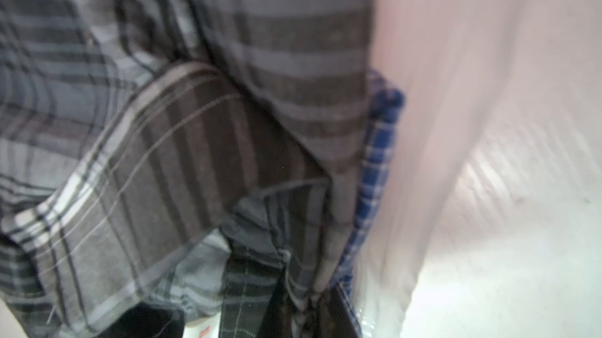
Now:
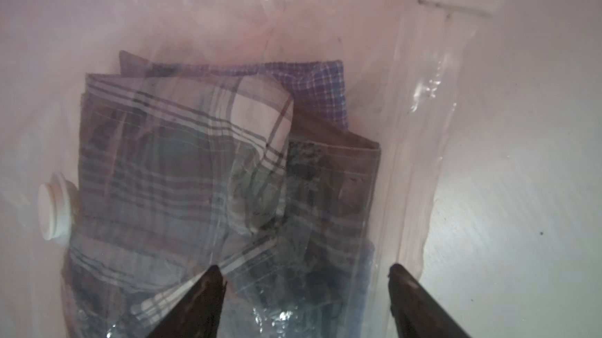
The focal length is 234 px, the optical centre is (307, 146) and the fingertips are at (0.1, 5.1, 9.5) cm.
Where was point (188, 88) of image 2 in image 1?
out of view
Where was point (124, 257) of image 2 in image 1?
out of view
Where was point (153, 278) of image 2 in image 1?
[33, 178]
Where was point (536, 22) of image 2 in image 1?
out of view
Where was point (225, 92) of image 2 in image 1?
out of view
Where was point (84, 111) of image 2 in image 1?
out of view
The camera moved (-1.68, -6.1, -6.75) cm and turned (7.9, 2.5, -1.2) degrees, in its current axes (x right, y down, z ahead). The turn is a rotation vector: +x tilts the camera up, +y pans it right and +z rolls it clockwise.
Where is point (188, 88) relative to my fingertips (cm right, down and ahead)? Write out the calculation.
In image 1: out of view, so can't triangulate
Depth by eye ≈ 15.3 cm
Right of the camera ≈ -7.8 cm
Down from the camera ≈ -3.6 cm
From the fingertips = (right, down, depth) − fingertips = (-7.8, -3.6, 15.3) − (0.1, 5.1, 9.5) = (-7.9, -8.7, 5.8) cm
Between the fingers? no
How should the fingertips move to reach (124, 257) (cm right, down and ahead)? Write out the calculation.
In image 1: out of view, so can't triangulate
Depth by eye ≈ 16.7 cm
Right of the camera ≈ -13.1 cm
Down from the camera ≈ 7.4 cm
From the fingertips = (right, down, depth) − fingertips = (-13.1, 7.4, 16.7) − (0.1, 5.1, 9.5) = (-13.2, 2.3, 7.2) cm
Between the fingers? no
